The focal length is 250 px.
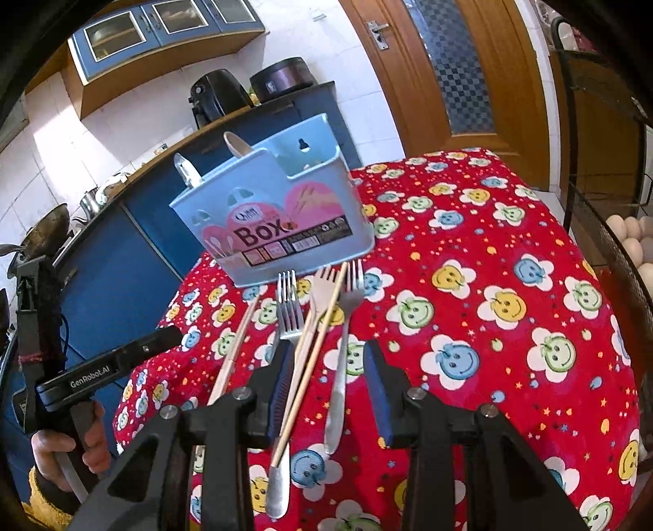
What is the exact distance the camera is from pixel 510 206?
0.704ft

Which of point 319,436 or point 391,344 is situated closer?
point 319,436

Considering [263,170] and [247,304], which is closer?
[263,170]

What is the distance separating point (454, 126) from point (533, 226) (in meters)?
1.215

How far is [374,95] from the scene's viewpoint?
1077 mm

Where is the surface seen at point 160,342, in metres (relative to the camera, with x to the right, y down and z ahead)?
(-0.139, 0.048, 0.170)

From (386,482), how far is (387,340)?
10.3 centimetres

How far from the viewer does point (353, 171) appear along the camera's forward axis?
1.496ft

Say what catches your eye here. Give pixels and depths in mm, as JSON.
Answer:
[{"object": "blue utensil box", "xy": [282, 217], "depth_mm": 230}, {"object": "pale plastic fork", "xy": [323, 286], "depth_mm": 240}, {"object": "table", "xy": [509, 262], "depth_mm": 172}, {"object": "metal handle", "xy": [184, 168], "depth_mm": 260}, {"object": "spoon", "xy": [236, 143], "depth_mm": 190}]

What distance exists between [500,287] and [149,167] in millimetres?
773

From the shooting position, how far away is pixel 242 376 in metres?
0.208

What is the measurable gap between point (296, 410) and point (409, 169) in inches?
15.07

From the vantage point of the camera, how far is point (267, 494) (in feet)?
0.403

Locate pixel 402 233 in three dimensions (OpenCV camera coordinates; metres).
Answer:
(0.081, -0.055, 0.259)

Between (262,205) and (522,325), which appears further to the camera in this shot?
(262,205)

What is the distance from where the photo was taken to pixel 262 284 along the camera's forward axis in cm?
30.3

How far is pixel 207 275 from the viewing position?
0.391 metres

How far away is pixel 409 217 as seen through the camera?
275 mm
